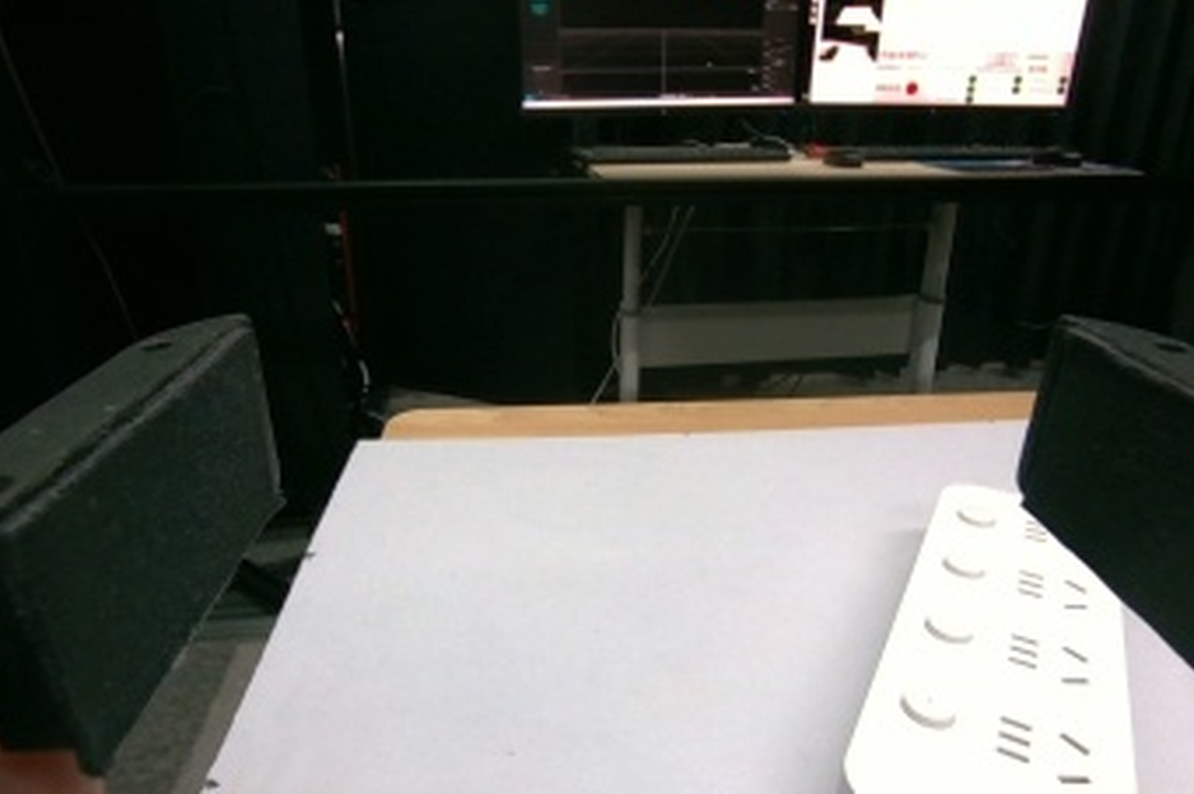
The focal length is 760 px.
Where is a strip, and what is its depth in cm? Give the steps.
Location: (1006, 652)
Edges: (887, 640), (1122, 640)
Size in the image = 1122 − 887 = 235 px
Actual size ≈ 7.7 cm
Depth = focal length × actual size / size in the image = 760 × 7.7 / 235 = 24.9 cm
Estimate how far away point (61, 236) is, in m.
1.15
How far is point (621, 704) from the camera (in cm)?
26.2
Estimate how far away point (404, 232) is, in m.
2.18
